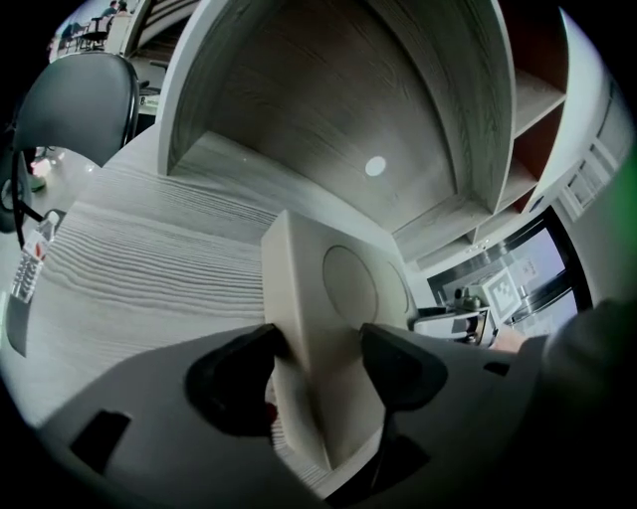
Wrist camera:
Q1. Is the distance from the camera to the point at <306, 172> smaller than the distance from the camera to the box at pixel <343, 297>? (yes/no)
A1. no

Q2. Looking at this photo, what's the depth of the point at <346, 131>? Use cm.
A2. 22.0 cm

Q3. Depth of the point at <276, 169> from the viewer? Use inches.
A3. 9.3 in

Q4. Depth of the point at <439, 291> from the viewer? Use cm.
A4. 188.3 cm

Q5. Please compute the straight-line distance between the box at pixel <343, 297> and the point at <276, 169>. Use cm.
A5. 24.1 cm

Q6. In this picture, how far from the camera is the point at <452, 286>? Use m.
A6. 1.750 m

